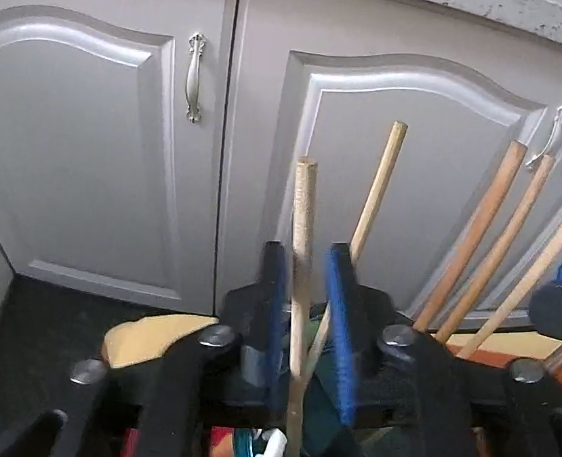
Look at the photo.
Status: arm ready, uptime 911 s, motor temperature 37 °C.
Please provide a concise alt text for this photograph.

Wooden sticks stand upright in front of light grey cabinet doors, with a dark gripper in the foreground.

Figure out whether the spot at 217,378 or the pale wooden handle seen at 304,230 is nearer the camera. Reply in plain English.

That's the spot at 217,378.

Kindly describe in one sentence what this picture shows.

The picture shows a dark robotic gripper with blue-edged fingers close to several upright wooden sticks, with panelled grey cabinet doors and a dark floor behind them.

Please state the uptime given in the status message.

911 s

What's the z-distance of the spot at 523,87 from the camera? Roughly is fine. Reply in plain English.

Depth: 40 centimeters.

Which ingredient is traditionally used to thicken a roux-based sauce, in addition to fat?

Flour

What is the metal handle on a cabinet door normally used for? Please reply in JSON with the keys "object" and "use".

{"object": "cabinet door handle", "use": "pulling the door open and pushing it closed"}

